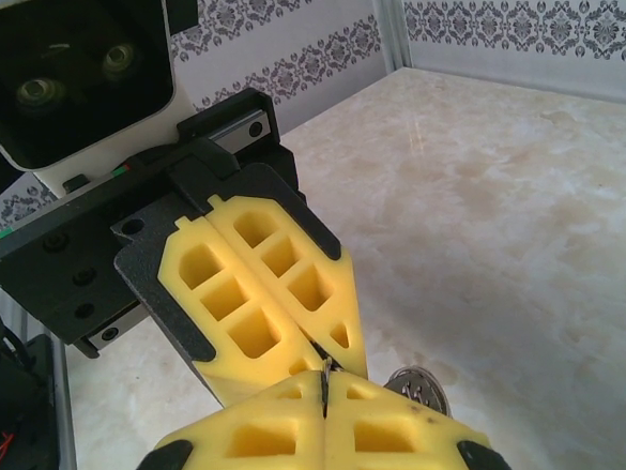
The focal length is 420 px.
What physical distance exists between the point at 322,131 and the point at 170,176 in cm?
61.2

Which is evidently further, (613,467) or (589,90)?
(589,90)

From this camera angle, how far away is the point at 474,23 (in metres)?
0.671

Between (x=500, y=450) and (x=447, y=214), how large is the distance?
250 millimetres

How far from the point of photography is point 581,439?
25.8cm

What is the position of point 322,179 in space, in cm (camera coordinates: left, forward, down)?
(-1.4, 59.3, -7.8)

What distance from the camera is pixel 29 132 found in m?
0.093

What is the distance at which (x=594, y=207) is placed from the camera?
39.7cm

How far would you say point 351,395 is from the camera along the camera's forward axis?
0.081m

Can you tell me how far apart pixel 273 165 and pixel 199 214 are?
55mm

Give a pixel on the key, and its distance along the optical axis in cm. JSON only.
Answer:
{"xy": [324, 383], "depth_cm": 8.4}

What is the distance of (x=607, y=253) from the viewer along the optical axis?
353mm

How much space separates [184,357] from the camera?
10.7 centimetres

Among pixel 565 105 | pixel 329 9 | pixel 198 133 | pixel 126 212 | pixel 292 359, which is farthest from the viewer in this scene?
pixel 329 9

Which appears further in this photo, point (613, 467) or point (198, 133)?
point (613, 467)

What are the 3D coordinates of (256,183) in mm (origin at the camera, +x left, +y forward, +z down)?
(17, 125, -15)

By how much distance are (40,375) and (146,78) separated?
1.511ft

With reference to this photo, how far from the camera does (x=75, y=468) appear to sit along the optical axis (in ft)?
1.179
